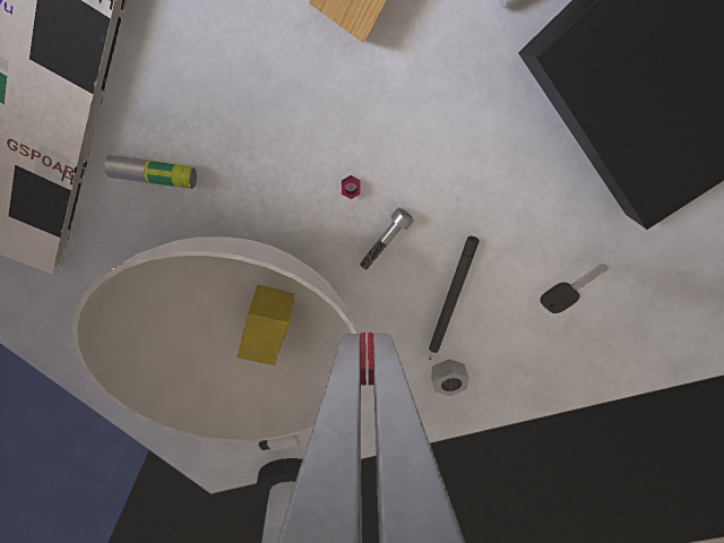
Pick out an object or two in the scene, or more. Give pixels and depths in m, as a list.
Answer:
- key (568, 292): 0.310 m
- bowl (194, 337): 0.310 m
- bolt (399, 222): 0.252 m
- battery (151, 171): 0.225 m
- block (266, 325): 0.266 m
- pen (454, 293): 0.298 m

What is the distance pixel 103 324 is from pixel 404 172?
0.228 m

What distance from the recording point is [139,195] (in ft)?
0.813

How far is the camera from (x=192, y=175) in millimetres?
234

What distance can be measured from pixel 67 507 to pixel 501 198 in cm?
64.8

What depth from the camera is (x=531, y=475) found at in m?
2.343

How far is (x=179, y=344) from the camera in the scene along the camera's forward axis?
30.4 cm

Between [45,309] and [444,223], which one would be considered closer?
[444,223]

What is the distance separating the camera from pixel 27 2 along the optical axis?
0.176m

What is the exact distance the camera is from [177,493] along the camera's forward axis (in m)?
2.289

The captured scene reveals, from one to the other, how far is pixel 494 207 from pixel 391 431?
21.0 centimetres

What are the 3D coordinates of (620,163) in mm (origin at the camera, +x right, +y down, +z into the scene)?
(158, -66, 222)

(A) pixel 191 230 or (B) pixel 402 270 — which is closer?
(A) pixel 191 230

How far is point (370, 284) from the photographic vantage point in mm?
301

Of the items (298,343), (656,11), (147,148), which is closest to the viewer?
(656,11)

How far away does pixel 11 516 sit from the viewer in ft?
1.388

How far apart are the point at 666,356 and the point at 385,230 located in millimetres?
332

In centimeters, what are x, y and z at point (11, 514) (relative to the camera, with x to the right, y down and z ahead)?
(-40.9, 28.3, 42.4)
